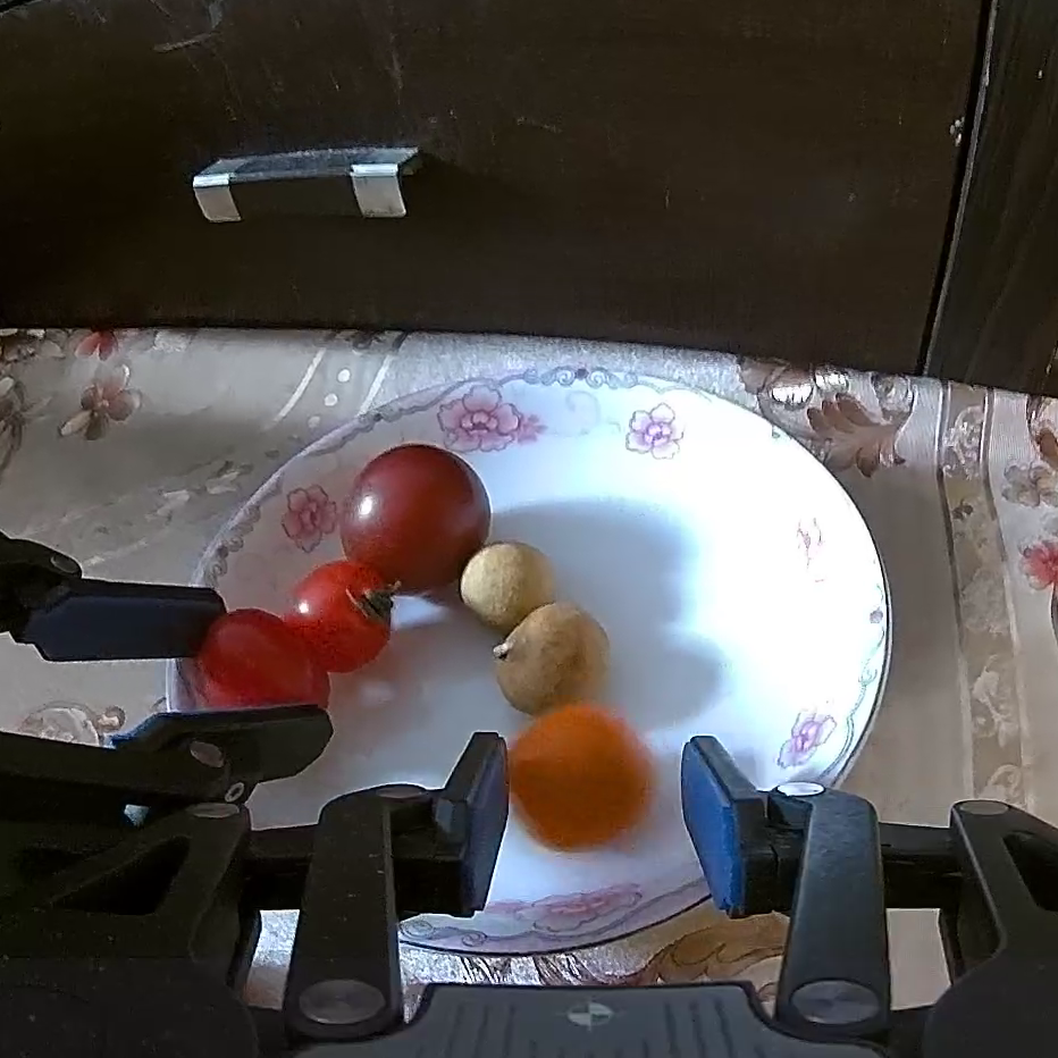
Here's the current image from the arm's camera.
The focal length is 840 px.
What width must the gripper clear to close on the orange?
(A) 0.013 meters (B) 0.024 meters
Answer:
B
How far is the white flowered plate from where the picture was taken?
(A) 0.825 meters (B) 0.236 meters (C) 0.127 meters (D) 0.442 meters
Answer:
B
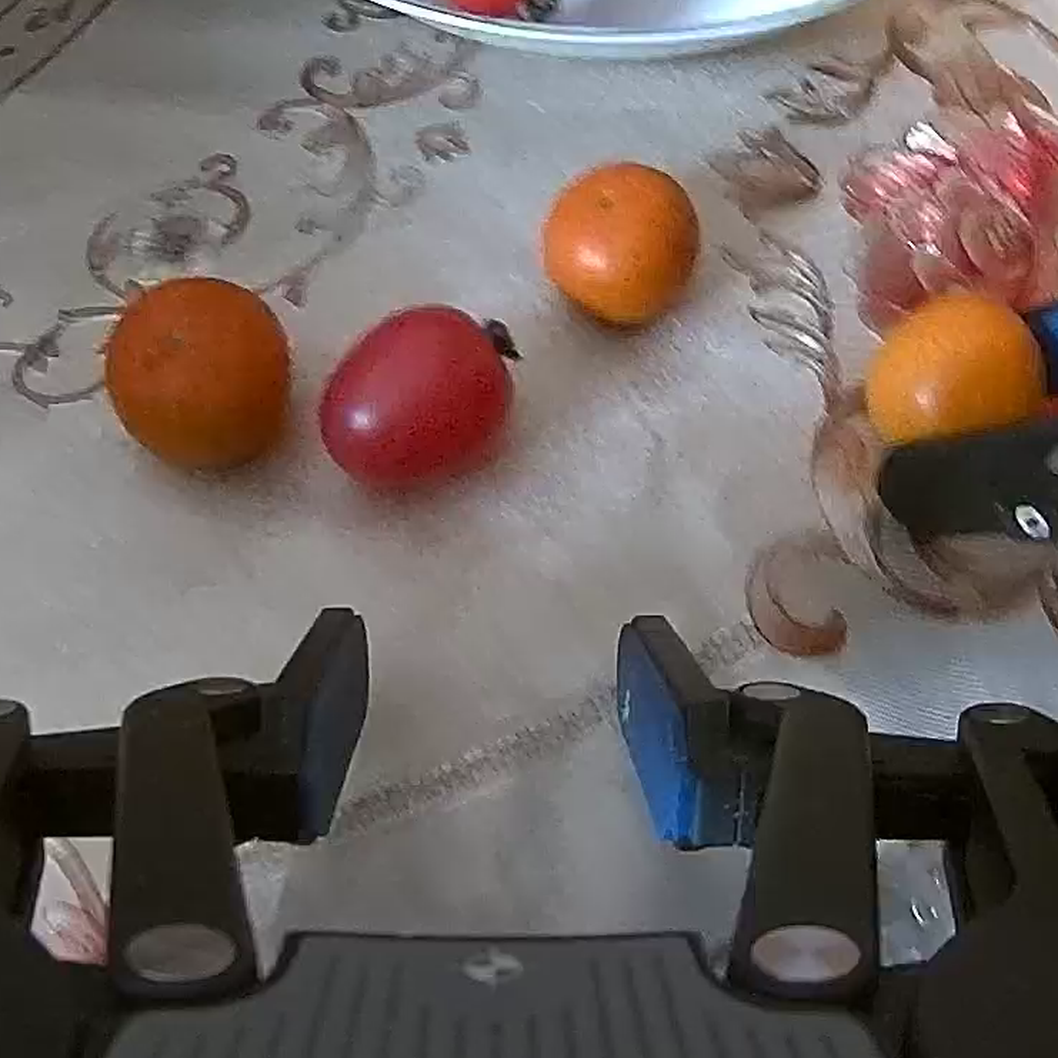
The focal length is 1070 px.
What width must the gripper clear to close on the red tomato at (421, 394)?
(A) 0.063 meters (B) 0.030 meters
Answer:
B
How far is the red tomato at (421, 394) from where the picture was taken?
(A) 0.046 meters (B) 0.090 meters (C) 0.178 meters (D) 0.023 meters
Answer:
C
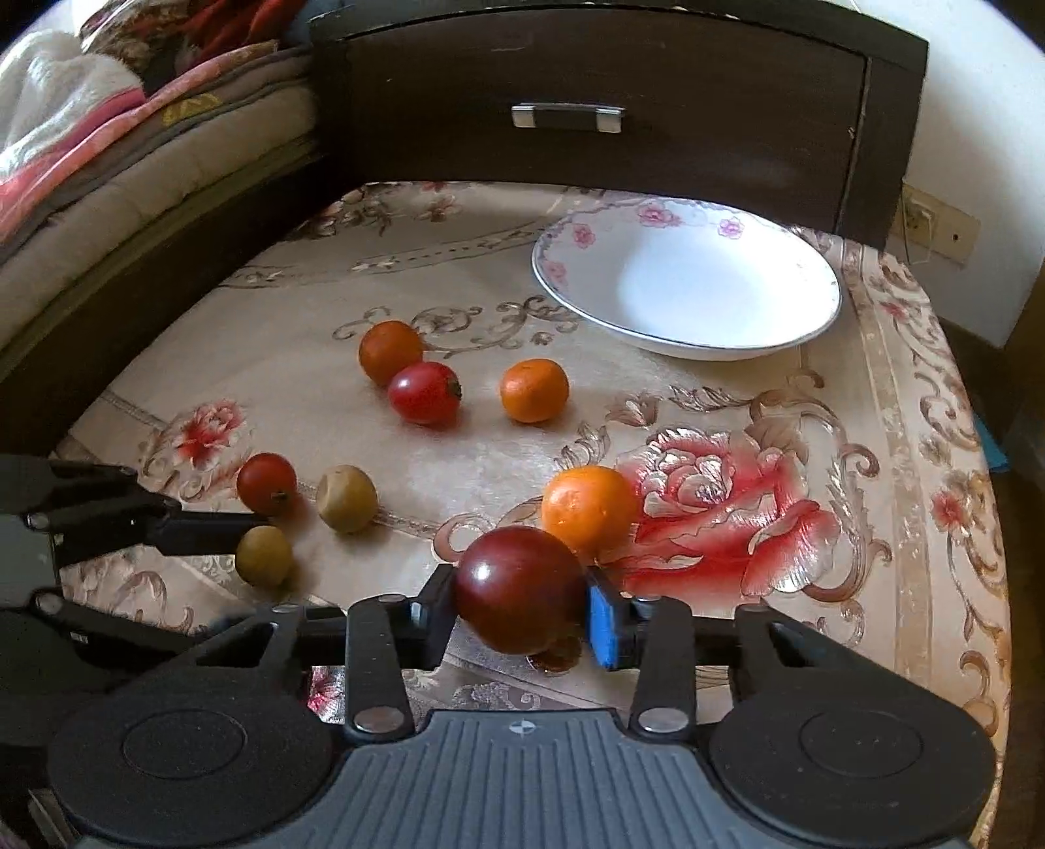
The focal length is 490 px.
What width must the gripper clear to close on the smaller orange at (535, 387)?
(A) 0.030 meters (B) 0.072 meters (C) 0.047 meters (D) 0.112 meters
Answer:
A
How far is the smaller orange at (535, 387) from where the picture was taken?
(A) 0.317 meters (B) 0.091 meters (C) 0.209 meters (D) 0.138 meters
Answer:
C
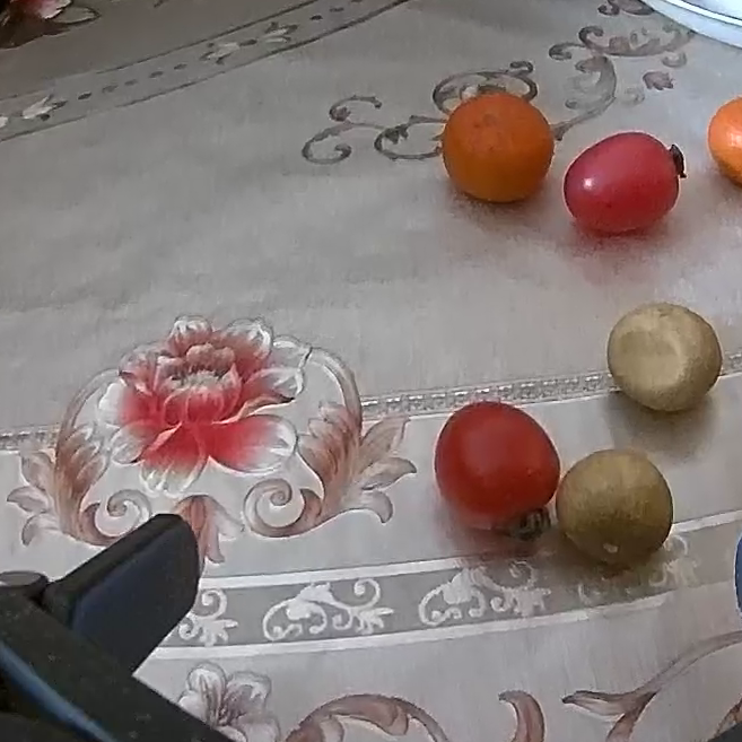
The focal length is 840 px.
How far is the floral cloth at (177, 256) from where the picture was taken?
(A) 0.386 meters (B) 0.254 meters (C) 0.167 meters
Answer:
B
